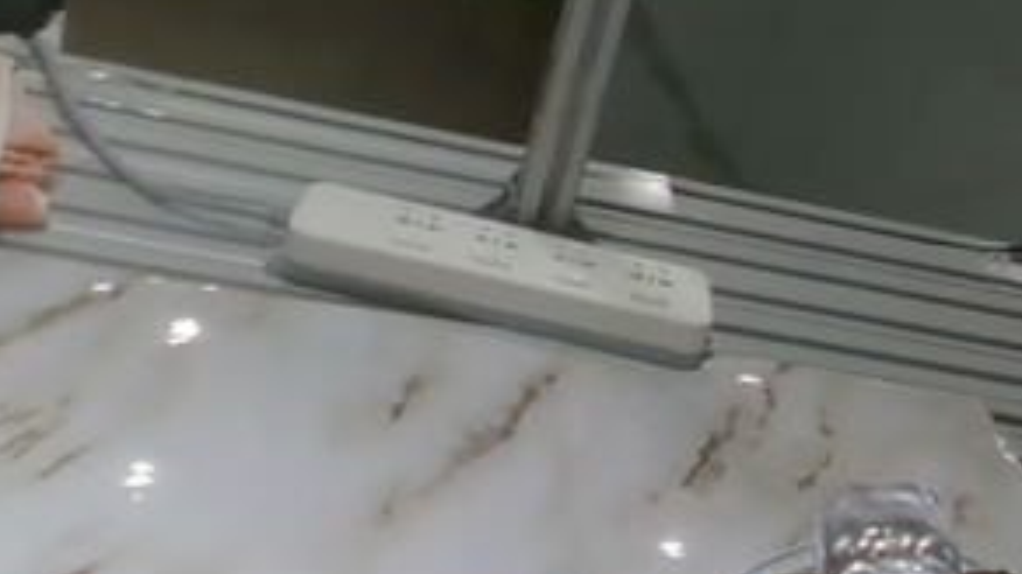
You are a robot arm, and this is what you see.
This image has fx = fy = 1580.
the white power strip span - 21.9cm
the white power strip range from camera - 79.8cm
